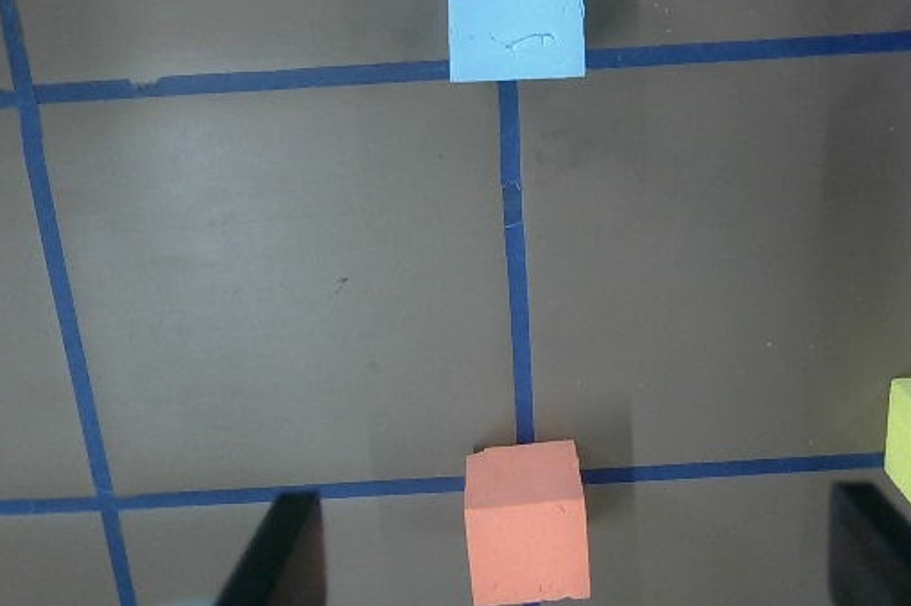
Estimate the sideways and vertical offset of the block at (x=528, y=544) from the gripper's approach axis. Move 0.3 cm left and 14.4 cm down.
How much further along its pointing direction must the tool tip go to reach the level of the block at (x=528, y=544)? That'd be 25.0 cm.
